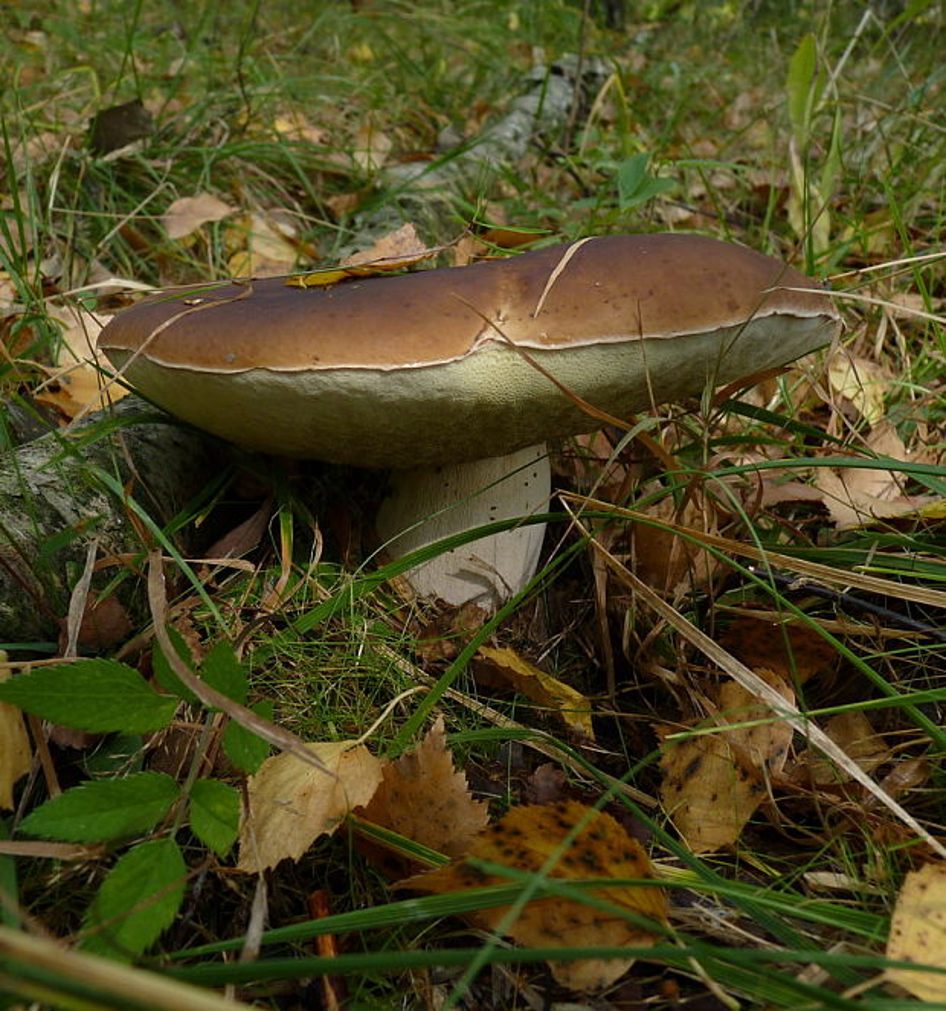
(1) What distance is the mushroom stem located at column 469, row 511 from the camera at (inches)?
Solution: Looks like 11.3 in.
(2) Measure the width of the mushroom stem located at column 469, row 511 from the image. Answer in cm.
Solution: Maybe 3.9 cm.
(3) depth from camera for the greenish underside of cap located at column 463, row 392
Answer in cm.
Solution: It's 22.2 cm away.
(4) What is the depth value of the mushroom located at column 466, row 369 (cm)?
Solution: Approximately 21.5 cm.
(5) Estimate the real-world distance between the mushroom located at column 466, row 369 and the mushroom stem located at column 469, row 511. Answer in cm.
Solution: It comes to 7.8 cm.
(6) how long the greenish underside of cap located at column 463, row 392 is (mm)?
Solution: 149 mm.
